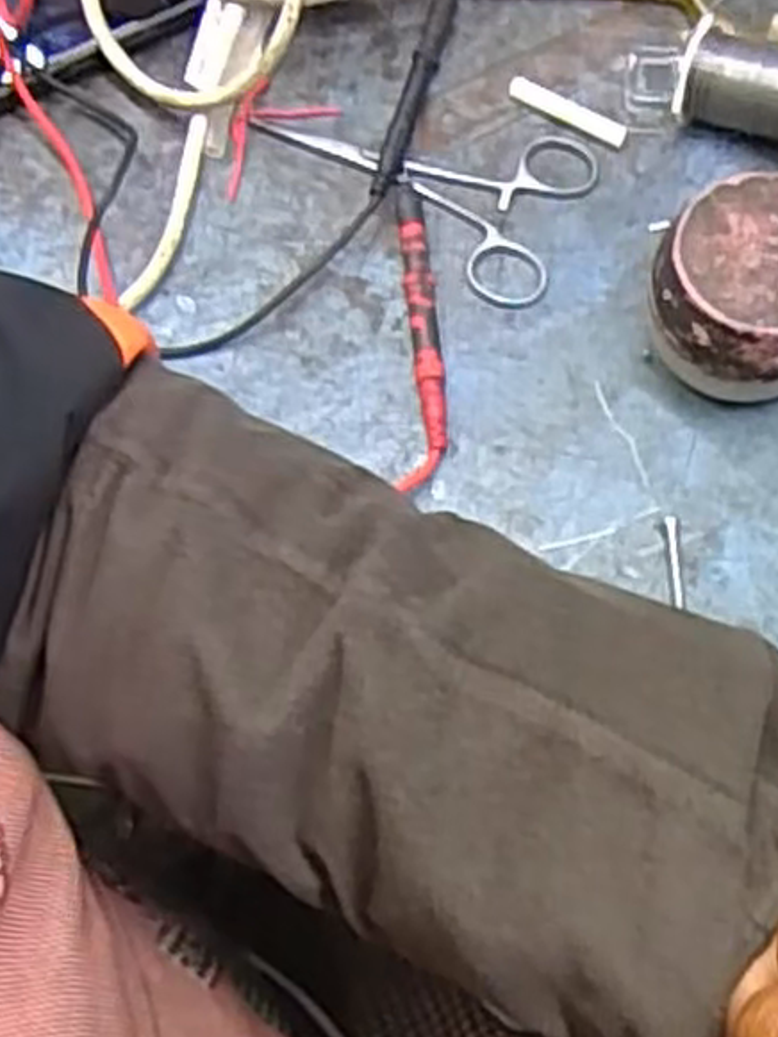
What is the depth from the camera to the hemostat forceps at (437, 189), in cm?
44.0
